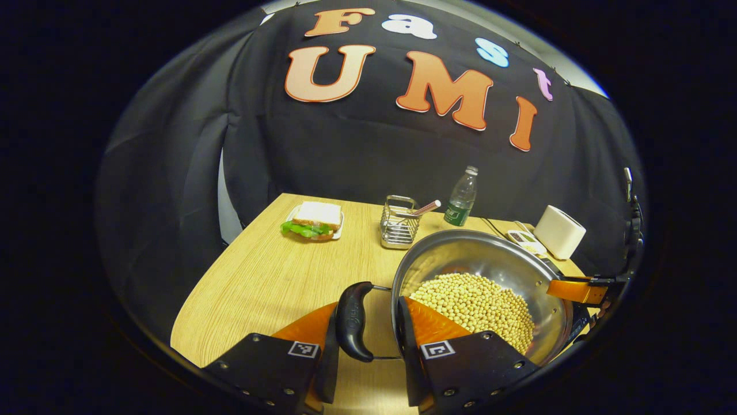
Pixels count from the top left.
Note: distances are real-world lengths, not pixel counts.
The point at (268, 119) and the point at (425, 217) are 709 millimeters apart.
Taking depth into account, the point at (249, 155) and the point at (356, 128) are 450 millimeters apart.
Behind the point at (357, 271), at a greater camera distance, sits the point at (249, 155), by 285 millimeters.
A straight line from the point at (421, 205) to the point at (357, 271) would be 495 millimeters long.
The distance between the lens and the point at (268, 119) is 552 millimeters.
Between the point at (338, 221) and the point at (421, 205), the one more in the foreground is the point at (338, 221).
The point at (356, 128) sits 587 millimeters from the camera.
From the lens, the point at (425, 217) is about 563 millimeters away.
